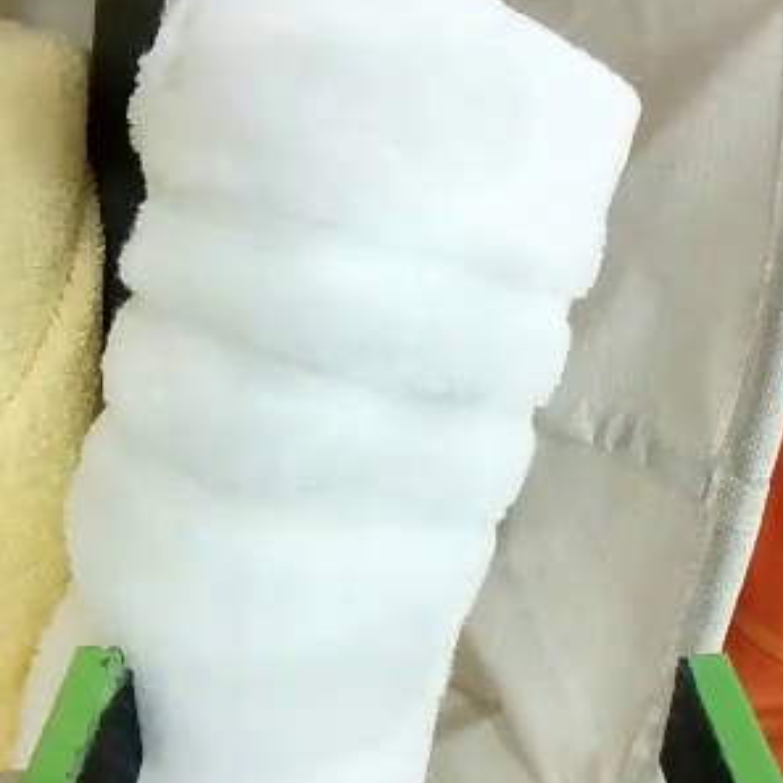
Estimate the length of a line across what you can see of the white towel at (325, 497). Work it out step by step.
Real size ≈ 7.2 cm
Opposite edges: (90, 436), (493, 542)
Apparent size = √((493 − 90)² + (542 − 436)²) = 417 px
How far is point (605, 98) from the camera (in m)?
0.146
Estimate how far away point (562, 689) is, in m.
0.298
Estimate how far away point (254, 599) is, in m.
0.139
